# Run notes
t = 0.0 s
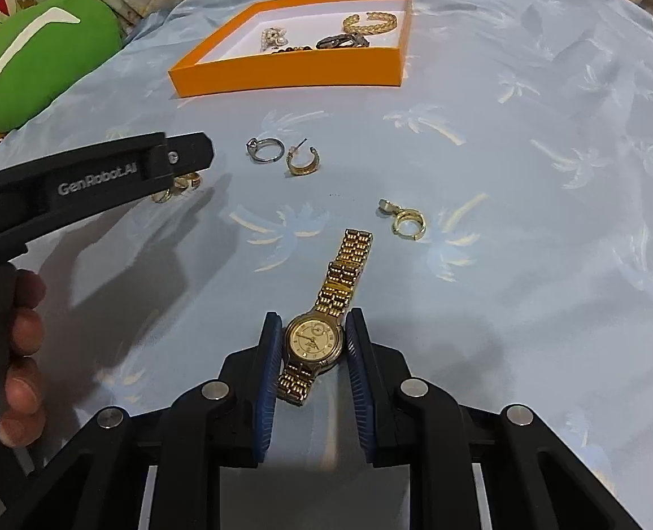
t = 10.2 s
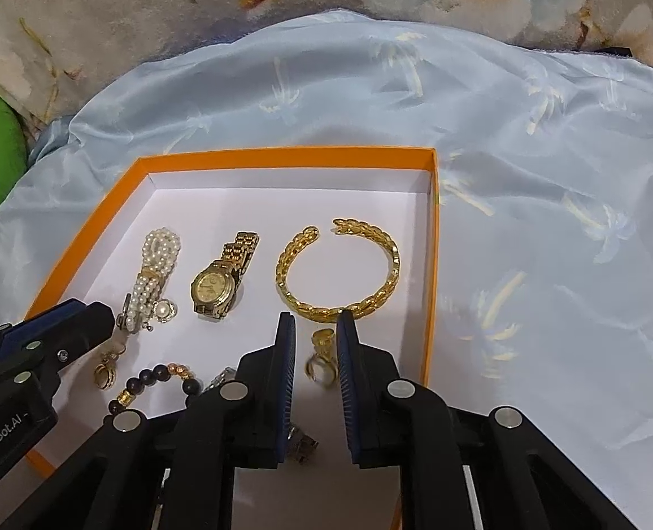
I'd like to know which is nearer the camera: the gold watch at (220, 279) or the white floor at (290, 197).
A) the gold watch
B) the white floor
A) the gold watch
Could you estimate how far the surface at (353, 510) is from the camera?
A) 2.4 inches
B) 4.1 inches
B) 4.1 inches
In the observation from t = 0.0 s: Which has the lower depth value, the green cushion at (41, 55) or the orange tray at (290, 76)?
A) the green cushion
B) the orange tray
B) the orange tray
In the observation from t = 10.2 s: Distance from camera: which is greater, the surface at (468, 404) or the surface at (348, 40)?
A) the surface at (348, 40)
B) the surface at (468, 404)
A) the surface at (348, 40)
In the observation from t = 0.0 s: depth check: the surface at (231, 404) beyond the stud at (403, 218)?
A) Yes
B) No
B) No
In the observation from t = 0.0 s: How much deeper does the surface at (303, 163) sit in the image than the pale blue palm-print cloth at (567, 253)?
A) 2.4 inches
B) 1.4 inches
A) 2.4 inches
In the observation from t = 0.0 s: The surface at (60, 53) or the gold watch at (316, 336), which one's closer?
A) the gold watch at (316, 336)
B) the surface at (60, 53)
A) the gold watch at (316, 336)
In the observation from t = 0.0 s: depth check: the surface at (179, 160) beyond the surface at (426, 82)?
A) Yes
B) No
B) No
